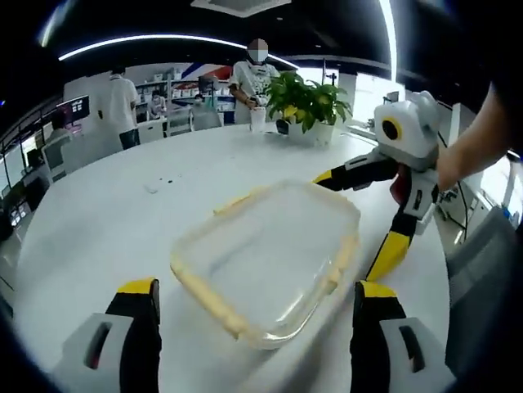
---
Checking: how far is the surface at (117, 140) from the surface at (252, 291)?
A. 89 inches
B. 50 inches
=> B
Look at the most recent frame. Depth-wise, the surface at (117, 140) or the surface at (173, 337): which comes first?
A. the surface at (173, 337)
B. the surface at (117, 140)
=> A
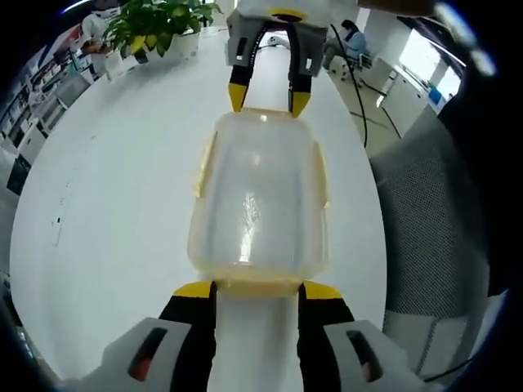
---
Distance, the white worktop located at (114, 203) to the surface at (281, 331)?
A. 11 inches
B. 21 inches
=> A
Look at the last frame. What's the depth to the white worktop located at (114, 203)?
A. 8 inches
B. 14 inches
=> A
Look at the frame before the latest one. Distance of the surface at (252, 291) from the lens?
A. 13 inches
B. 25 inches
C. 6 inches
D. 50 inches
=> C
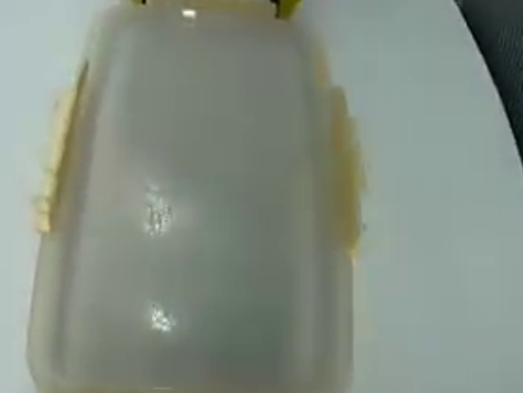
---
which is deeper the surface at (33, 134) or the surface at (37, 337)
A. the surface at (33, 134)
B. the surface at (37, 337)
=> A
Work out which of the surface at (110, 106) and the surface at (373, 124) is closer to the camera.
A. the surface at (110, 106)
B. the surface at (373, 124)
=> A
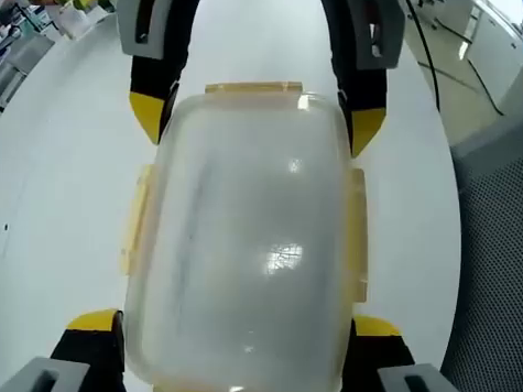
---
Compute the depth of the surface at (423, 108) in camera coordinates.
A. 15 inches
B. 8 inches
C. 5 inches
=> B
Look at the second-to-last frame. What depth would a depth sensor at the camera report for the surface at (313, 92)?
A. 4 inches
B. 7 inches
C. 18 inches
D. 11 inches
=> B
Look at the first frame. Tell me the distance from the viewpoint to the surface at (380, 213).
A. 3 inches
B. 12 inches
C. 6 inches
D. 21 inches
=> B
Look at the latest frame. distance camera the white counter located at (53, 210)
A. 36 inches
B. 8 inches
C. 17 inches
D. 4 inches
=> B
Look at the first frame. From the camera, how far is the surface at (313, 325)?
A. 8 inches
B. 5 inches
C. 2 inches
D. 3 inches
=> B
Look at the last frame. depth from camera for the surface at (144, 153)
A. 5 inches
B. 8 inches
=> B
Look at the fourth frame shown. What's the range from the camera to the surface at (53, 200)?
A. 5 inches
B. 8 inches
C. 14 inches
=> B
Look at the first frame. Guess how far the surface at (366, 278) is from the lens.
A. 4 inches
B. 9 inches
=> A
